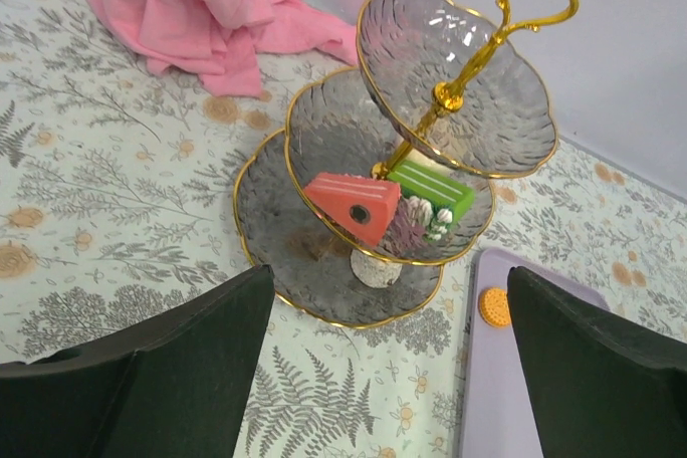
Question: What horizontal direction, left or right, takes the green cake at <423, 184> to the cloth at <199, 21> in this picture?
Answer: Left.

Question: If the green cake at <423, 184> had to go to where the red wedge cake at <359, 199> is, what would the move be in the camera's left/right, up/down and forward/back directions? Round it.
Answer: 5 cm left, 2 cm down and 4 cm back.

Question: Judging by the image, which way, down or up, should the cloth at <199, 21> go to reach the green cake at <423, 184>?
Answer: Down.

